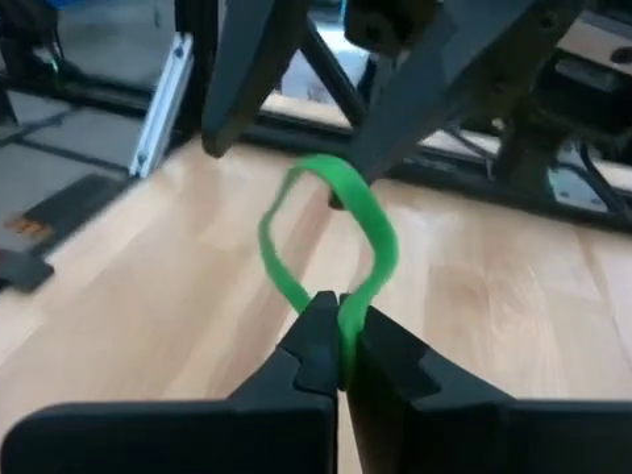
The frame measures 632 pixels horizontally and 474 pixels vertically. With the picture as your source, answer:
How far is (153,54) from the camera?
10.140 feet

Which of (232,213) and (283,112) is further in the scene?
(283,112)

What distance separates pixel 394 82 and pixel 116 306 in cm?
24.9

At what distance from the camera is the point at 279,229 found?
37.2cm

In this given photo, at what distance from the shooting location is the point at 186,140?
0.478 metres

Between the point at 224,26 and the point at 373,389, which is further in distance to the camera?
the point at 224,26

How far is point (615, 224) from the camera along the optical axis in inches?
17.23

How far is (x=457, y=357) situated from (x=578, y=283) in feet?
0.520

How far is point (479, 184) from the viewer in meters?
0.453

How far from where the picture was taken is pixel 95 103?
51.3cm

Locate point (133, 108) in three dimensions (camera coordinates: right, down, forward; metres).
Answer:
(-0.218, -0.153, 0.501)

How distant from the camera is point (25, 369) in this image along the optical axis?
0.233 metres

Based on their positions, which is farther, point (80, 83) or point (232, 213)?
point (80, 83)

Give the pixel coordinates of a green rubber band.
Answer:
(323, 237)

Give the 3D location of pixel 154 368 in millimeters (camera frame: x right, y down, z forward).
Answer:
(-95, 77, 246)

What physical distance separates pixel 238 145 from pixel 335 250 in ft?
0.683

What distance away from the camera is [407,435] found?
0.194ft

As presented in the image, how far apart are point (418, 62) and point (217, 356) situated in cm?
21.3
